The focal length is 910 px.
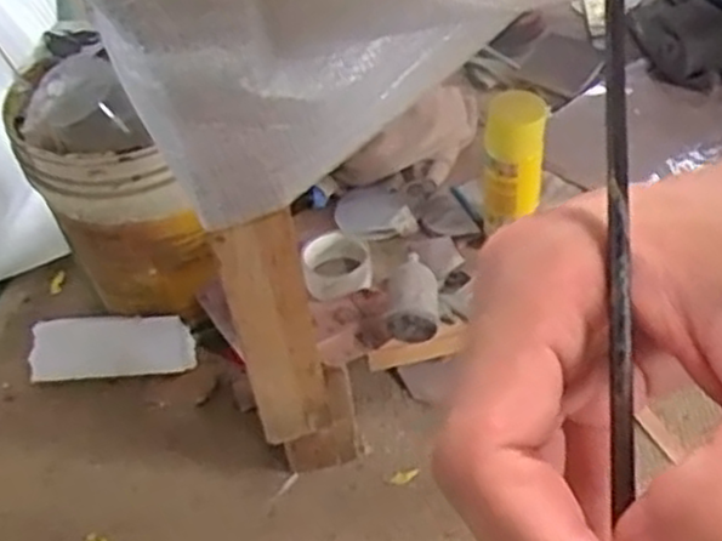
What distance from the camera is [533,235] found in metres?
0.178

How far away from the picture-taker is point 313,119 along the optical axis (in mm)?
785

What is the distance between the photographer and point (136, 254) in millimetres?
1219

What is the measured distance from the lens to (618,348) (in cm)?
17.0

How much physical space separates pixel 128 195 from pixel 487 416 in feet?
3.347

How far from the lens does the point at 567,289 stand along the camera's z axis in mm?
172

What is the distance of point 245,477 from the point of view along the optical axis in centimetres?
118.4

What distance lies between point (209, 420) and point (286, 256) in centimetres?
46.0

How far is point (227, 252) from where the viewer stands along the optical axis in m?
0.865

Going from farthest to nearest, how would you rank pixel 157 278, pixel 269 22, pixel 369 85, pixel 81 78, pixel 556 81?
pixel 556 81
pixel 157 278
pixel 81 78
pixel 369 85
pixel 269 22

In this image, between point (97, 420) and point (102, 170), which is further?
point (97, 420)

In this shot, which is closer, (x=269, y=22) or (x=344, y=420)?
(x=269, y=22)

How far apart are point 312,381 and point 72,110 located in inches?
17.11

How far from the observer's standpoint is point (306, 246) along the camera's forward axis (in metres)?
1.133

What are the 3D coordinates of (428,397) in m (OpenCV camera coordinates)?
(0.094, 0.175, 1.250)

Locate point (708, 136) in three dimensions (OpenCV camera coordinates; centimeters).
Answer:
(46.7, -18.0, 121.1)

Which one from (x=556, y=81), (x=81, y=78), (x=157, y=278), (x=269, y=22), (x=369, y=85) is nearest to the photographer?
(x=269, y=22)

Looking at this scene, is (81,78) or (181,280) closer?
(81,78)

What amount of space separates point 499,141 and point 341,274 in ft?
0.846

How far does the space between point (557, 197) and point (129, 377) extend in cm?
64.7

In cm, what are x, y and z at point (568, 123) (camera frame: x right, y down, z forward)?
(29.8, -21.2, 129.7)

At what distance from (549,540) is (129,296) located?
116.1 cm

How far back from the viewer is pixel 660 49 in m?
1.327
